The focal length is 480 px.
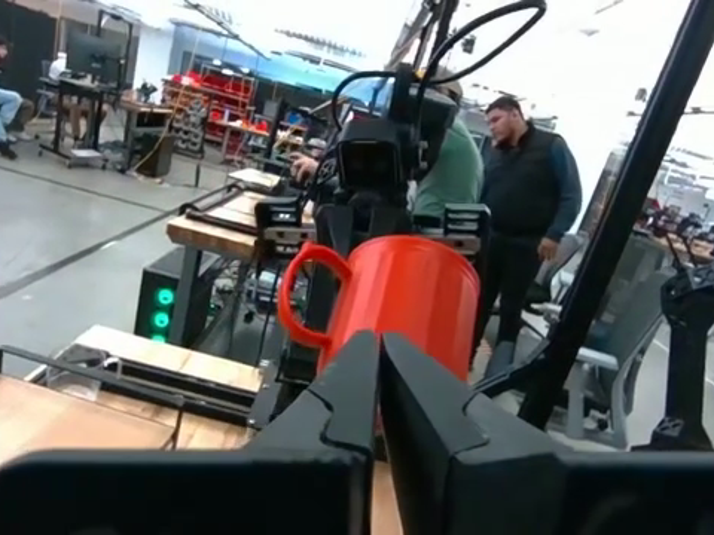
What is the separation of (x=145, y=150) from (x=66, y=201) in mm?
1445

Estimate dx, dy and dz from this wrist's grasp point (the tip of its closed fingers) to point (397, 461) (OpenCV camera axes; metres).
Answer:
(0.001, 0.015, -0.024)

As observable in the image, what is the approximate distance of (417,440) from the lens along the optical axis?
7.4 cm

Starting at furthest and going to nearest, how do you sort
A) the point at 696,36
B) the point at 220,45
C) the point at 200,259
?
the point at 220,45 > the point at 200,259 > the point at 696,36

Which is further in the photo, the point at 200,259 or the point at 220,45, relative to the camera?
the point at 220,45

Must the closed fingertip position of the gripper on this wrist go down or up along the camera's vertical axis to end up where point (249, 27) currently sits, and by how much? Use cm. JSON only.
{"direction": "up", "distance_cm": 242.7}

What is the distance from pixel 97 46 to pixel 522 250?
459.3 centimetres

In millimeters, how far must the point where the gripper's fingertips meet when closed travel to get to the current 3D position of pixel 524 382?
690

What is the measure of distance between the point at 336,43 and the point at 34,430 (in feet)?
15.99

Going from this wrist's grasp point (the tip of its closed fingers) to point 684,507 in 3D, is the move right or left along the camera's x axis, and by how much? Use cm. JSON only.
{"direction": "right", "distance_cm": 1.9}

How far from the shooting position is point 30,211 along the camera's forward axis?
3558 millimetres

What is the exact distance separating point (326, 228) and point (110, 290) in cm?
275.8

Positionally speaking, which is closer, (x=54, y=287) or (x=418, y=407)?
(x=418, y=407)

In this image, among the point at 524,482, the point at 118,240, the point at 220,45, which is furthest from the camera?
the point at 220,45

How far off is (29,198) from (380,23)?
3.48 meters

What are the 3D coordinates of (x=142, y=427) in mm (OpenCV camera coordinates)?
(-217, 162, 476)

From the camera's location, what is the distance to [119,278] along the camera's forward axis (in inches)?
115.45

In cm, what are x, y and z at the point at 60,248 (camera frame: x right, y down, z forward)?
(-196.3, -12.3, 310.5)

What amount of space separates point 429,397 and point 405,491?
20mm

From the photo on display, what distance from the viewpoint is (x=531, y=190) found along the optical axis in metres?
2.42

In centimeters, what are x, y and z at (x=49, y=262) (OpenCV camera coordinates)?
(-188.5, -3.2, 287.6)

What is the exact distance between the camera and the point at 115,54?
4.73 metres

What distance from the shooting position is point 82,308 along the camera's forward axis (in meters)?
2.48

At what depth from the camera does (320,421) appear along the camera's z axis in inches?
2.55

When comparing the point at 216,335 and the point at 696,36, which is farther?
the point at 216,335

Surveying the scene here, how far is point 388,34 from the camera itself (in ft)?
15.11

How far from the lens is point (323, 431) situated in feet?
0.20
